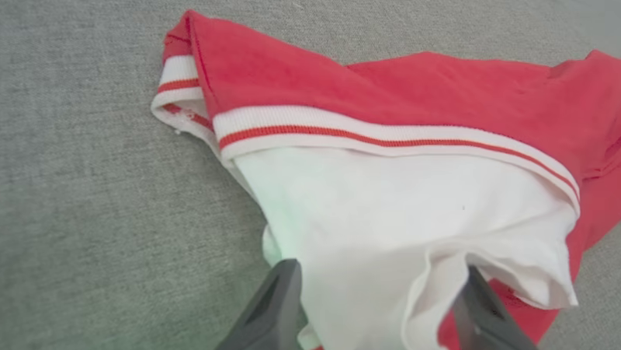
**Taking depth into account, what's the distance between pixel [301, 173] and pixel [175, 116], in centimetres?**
Close to 5.5 cm.

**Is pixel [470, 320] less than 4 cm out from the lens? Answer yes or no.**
no

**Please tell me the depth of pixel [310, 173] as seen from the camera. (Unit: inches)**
Pixel [310, 173] sits about 5.0 in away.

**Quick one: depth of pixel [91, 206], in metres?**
Around 0.130 m.

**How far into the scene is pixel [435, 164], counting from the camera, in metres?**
0.139 m from the camera.

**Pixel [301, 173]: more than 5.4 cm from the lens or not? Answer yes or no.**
yes

